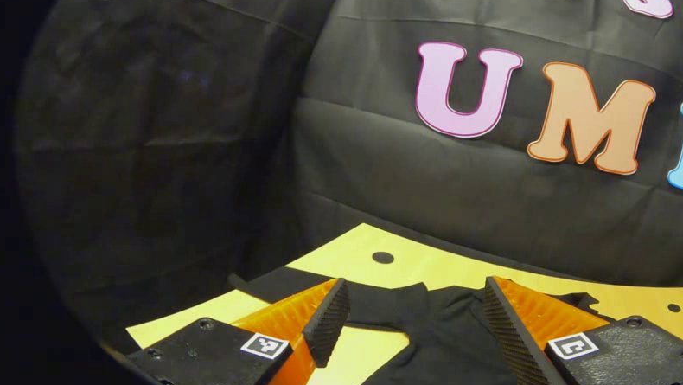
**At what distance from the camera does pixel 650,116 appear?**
I'd estimate 32.1 centimeters.

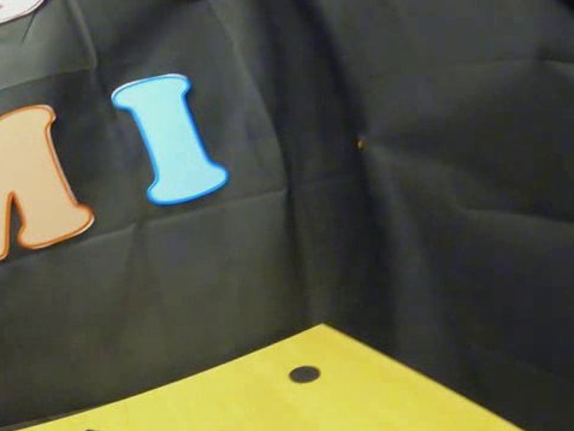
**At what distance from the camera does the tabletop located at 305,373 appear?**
I'd estimate 61.9 centimeters.

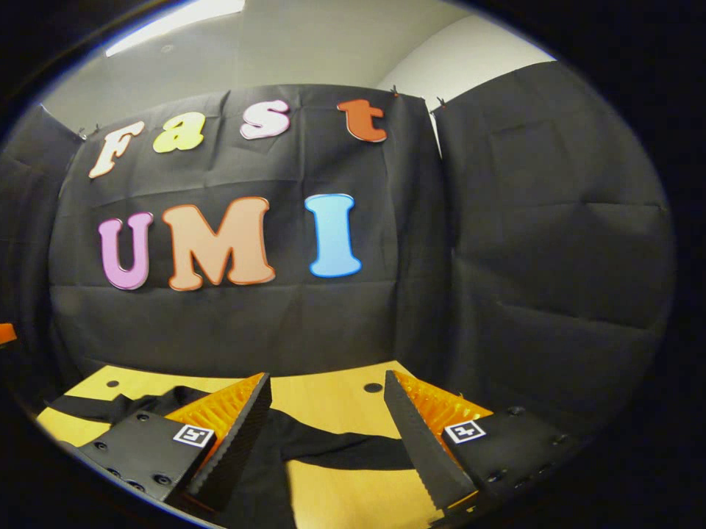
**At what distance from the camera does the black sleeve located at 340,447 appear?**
I'd estimate 30.9 centimeters.

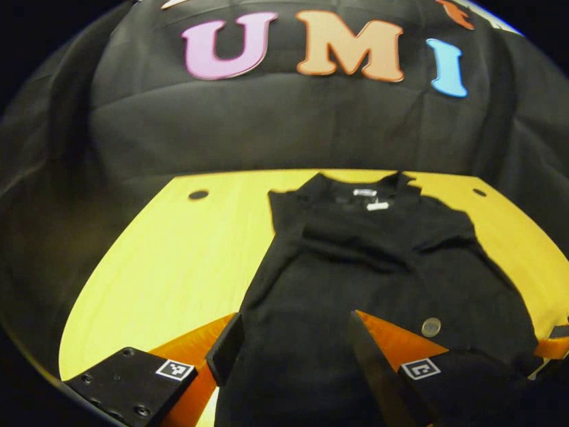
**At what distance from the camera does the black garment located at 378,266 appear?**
I'd estimate 24.5 centimeters.

